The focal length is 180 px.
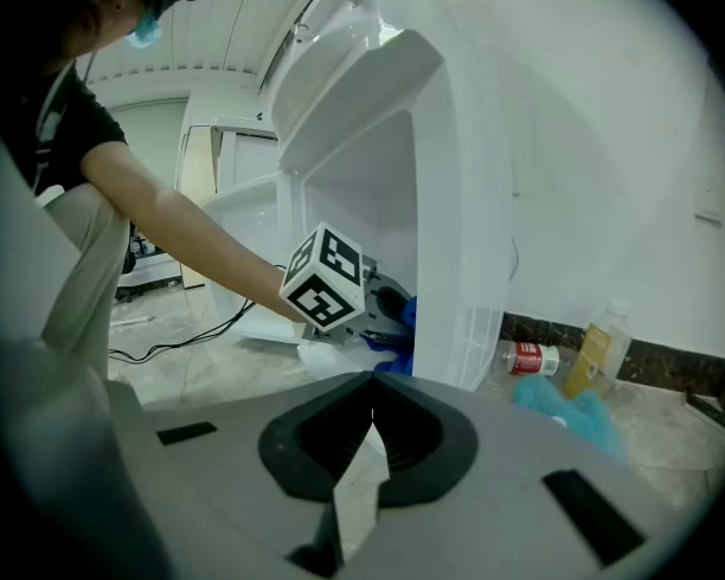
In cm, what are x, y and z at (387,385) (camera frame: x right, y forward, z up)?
(1.4, 9.0, -5.2)

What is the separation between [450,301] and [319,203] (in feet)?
0.929

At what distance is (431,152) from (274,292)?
0.228 metres

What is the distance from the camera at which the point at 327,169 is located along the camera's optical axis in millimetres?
236

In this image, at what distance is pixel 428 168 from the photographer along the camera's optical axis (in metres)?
0.110

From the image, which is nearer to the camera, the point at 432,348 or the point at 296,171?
the point at 432,348

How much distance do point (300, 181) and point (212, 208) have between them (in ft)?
0.862

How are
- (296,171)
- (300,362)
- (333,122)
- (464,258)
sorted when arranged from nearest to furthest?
(464,258), (333,122), (296,171), (300,362)

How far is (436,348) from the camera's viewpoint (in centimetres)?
13.6

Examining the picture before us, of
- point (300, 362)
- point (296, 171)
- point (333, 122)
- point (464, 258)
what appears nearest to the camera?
point (464, 258)

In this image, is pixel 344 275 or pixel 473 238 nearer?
pixel 473 238

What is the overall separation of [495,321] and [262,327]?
480mm

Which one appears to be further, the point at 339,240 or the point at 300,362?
the point at 300,362

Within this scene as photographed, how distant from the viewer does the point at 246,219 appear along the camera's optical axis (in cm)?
35.4

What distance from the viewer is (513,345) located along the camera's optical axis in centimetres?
27.6

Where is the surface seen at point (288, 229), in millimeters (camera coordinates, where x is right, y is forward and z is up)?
(-134, 302, 110)

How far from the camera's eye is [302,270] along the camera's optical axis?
15.4 centimetres

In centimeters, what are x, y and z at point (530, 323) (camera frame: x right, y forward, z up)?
(36.1, 29.5, -7.5)

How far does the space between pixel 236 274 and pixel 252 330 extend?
0.836 ft

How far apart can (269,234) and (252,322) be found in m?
0.230

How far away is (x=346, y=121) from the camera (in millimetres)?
151

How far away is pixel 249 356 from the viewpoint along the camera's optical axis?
397 millimetres

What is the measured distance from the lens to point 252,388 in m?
0.296
